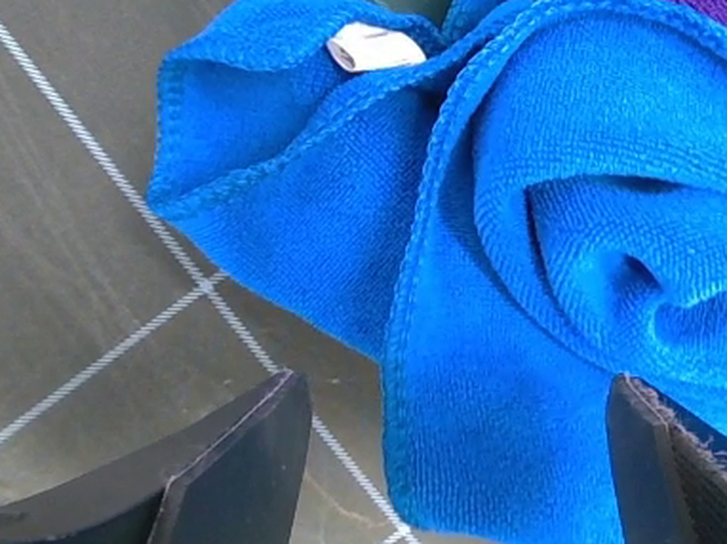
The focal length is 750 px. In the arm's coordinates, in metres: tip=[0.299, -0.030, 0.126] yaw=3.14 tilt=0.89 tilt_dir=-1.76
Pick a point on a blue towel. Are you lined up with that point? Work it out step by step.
Blue towel: at (583, 196)
Spot straight below the gripper: (442, 390)
Error right in the picture ~ 0.028 m
Error up in the picture ~ 0.041 m
Picture right, in the arm's axes = (cos(yaw), sin(yaw)) = (cos(3.14), sin(3.14)) = (-1.000, 0.002)
Picture up, in the arm's axes = (-sin(yaw), cos(yaw)) = (-0.002, -1.000)
Move = error right * picture right + error up * picture up = 0.028 * (-1.000, 0.002) + 0.041 * (-0.002, -1.000) = (-0.028, -0.041) m
Target = tip + move = (0.299, -0.030) + (-0.028, -0.041) = (0.271, -0.071) m
Distance to move = sqrt((-0.028)**2 + (-0.041)**2) = 0.050 m
Lined up (within 0.02 m)? 0.050 >= 0.02, so no
